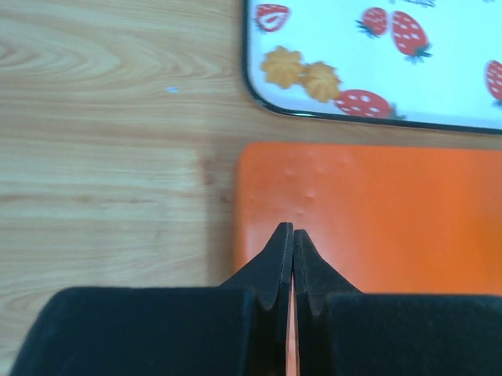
the scalloped golden cookie near (281, 66) physical width: 1.5 in
the scalloped golden cookie near (281, 66) to the glossy round-cornered strawberry tray near (413, 63) dist: 6.2 in
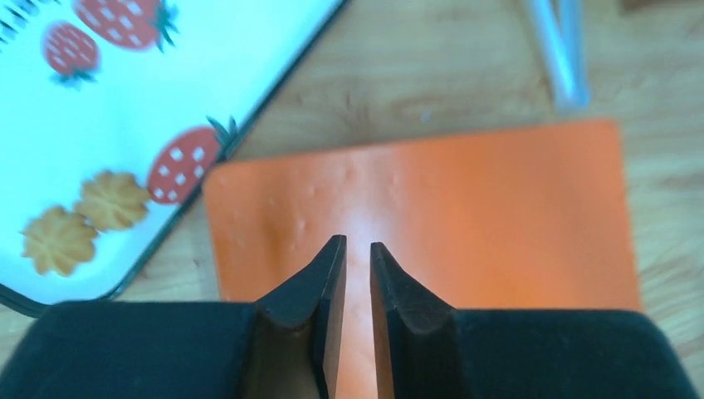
the scalloped golden cookie near (113, 197) to the orange box near (492, 208) dist: 10.5 in
